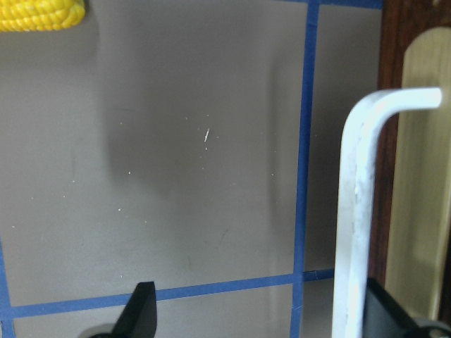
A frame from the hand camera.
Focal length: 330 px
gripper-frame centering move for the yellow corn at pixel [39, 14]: Left by 0.118m; up by 0.142m.
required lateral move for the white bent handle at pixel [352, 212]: Right.
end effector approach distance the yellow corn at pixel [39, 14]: 0.037m.
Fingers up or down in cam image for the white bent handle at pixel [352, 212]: Up.
